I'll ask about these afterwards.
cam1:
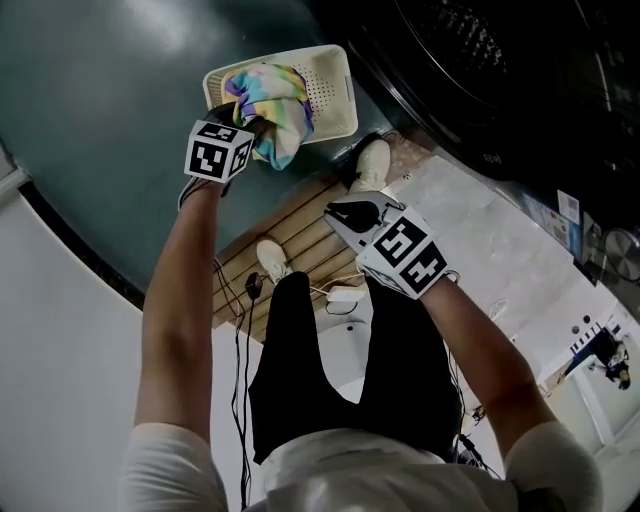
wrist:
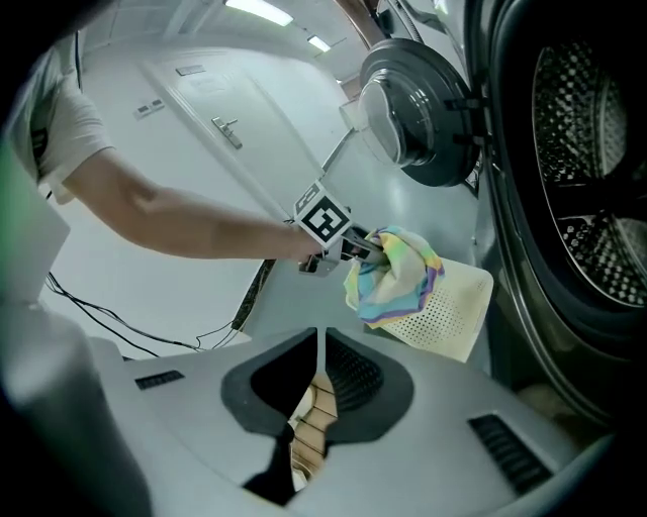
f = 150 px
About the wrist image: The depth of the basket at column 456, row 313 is thirty-nine centimetres.
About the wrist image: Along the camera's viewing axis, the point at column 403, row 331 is forty-five centimetres out.
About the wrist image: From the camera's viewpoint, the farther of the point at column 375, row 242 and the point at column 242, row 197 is the point at column 242, row 197.
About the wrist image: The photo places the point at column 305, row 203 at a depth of twenty-two centimetres.
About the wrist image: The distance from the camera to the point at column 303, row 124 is one hundred sixty-nine centimetres.
